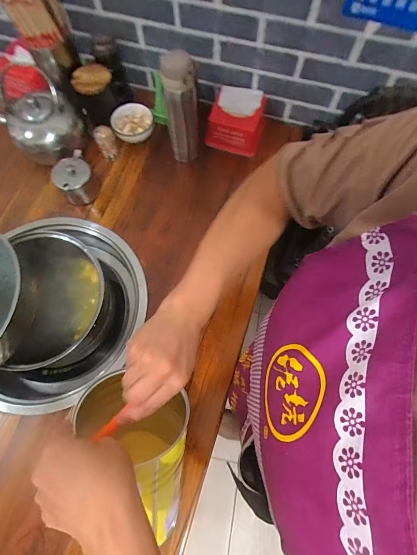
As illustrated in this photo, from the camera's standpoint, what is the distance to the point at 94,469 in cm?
24.9

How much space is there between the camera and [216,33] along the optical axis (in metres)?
0.60

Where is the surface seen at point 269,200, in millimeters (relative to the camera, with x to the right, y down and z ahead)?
(67, -84, 330)

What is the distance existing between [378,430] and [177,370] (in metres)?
0.17

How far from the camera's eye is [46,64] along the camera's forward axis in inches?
25.43

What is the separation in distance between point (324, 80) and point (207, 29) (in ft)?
0.86

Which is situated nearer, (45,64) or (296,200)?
(296,200)

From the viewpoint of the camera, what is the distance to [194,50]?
0.67 metres

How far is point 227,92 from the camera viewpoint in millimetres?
718

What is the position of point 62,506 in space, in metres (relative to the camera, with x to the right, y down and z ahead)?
(-0.115, 0.180, 0.238)

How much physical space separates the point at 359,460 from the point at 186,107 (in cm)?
62.9

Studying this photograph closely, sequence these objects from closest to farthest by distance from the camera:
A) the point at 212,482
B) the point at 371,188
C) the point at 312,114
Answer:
the point at 371,188 → the point at 312,114 → the point at 212,482

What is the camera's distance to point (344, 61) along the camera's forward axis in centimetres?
59.6

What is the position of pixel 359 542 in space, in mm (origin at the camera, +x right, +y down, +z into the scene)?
(84, 147, 168)

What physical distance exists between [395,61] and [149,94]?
1.787 feet

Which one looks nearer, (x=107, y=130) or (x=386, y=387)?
(x=386, y=387)

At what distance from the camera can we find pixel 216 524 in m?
1.12

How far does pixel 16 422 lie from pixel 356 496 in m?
0.58

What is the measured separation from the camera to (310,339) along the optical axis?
0.813ft

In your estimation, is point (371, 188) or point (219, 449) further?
point (219, 449)

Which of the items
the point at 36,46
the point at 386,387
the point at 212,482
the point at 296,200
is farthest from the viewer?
the point at 212,482

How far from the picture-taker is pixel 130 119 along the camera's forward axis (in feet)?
2.37

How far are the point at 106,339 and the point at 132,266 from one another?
16.2 cm
